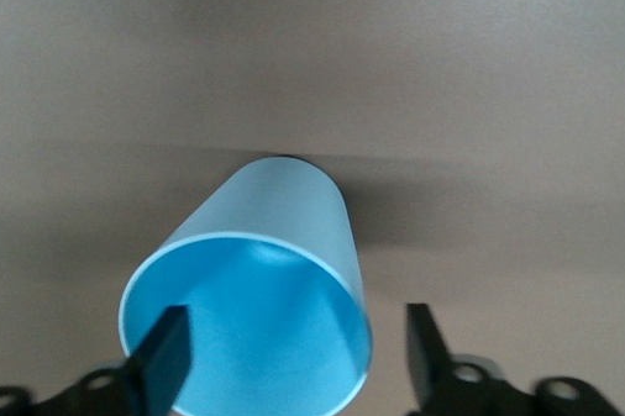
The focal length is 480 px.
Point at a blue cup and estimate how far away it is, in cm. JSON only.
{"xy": [262, 267], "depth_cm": 22.3}
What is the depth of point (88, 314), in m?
0.247
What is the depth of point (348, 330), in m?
0.163
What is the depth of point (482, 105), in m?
0.197
